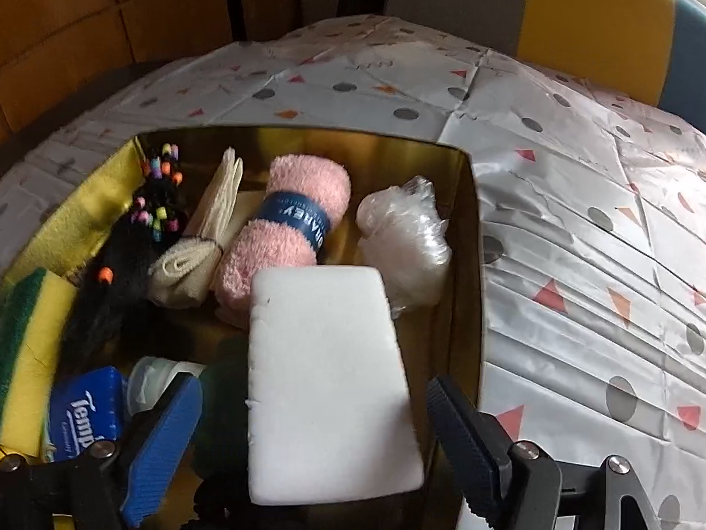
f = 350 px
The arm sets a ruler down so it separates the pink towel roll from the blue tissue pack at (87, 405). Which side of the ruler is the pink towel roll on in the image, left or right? right
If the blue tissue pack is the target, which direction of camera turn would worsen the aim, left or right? right
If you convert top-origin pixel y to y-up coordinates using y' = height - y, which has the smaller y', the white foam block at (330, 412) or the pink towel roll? the white foam block
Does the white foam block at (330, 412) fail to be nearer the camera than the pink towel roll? no
